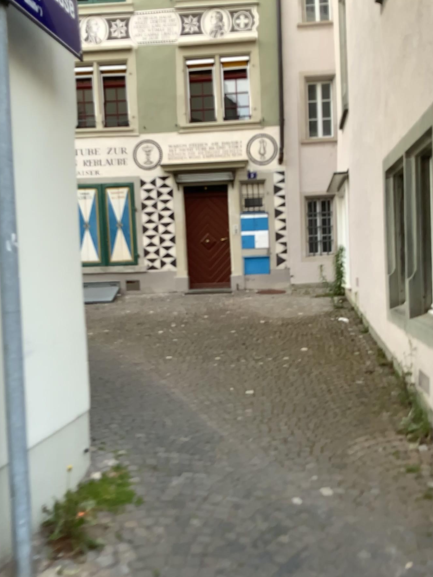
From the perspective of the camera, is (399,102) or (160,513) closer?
(160,513)

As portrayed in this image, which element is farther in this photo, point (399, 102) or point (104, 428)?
point (399, 102)

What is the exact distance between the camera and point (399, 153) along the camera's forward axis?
4.35 m

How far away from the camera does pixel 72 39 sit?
2613 millimetres

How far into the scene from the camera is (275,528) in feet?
8.46

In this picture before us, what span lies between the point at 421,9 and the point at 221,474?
11.2 ft

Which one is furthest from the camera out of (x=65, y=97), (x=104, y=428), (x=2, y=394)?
(x=104, y=428)

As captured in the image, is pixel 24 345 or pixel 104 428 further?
pixel 104 428

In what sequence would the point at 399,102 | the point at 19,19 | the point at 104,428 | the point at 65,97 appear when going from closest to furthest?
the point at 19,19, the point at 65,97, the point at 104,428, the point at 399,102

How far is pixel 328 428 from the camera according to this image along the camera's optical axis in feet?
12.7

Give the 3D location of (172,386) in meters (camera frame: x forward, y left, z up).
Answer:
(4.96, 0.42, -0.95)

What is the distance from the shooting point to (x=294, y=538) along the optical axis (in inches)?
98.4

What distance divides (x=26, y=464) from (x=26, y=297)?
76cm

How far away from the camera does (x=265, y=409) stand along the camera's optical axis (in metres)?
4.32

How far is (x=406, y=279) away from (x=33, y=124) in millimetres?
3209

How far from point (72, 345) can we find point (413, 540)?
2.01 meters

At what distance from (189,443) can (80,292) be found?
1407mm

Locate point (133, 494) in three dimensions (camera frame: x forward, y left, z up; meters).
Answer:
(2.70, 0.43, -1.08)

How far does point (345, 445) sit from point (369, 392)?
42.2 inches

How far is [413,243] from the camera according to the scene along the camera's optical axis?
414cm

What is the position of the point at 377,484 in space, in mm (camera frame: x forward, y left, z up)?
(3031, -941, -1148)

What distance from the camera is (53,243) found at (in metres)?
2.72

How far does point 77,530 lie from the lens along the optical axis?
2389 millimetres
